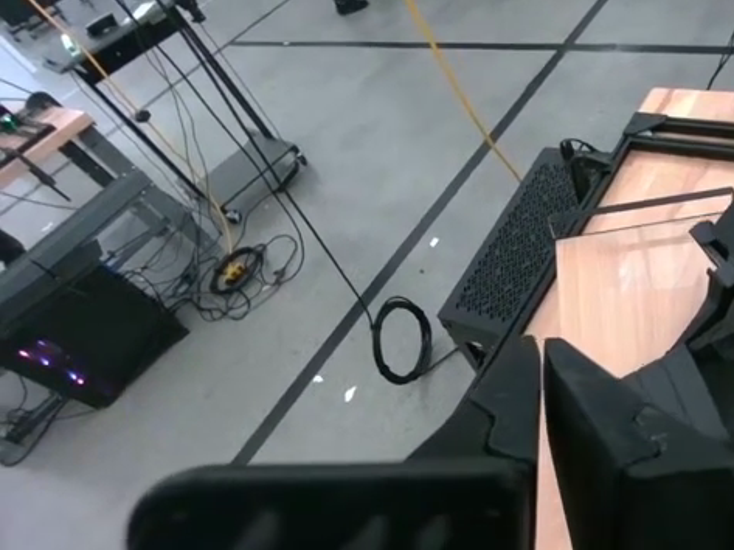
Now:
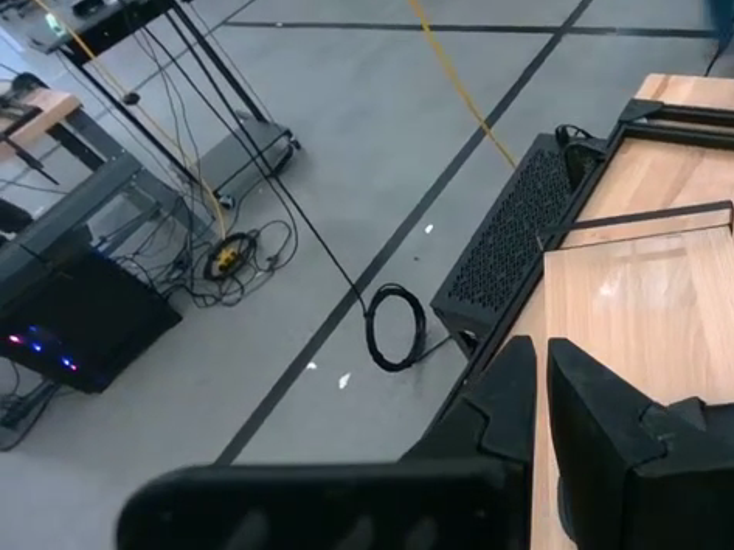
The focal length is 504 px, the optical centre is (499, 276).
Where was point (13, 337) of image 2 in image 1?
[22, 352]
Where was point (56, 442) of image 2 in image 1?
[62, 456]
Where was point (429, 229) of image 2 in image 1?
[434, 242]
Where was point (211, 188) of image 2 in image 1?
[219, 203]
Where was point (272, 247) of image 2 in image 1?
[278, 261]
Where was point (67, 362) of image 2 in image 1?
[74, 377]
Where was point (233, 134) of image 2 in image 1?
[242, 149]
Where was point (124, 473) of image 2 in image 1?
[130, 487]
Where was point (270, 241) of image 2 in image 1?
[277, 255]
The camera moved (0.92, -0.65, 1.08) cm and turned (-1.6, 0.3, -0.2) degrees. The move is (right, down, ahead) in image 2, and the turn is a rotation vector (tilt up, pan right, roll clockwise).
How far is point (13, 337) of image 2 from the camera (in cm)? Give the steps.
Same point in image 1: (22, 352)
Lens distortion: small
Without the rotation = (22, 352) rotated by (1.6, -0.3, 0.2) degrees = (19, 336)
Shift in x = 19 − 13 = 6 px, too small to triangulate
Depth by eye ≈ 183.4 cm
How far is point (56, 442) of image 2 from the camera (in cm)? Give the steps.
Same point in image 1: (62, 456)
Lens distortion: small
Without the rotation = (62, 456) rotated by (1.6, -0.3, 0.2) degrees = (61, 440)
Shift in x = 61 − 56 = 5 px, too small to triangulate
Depth by eye ≈ 199.0 cm
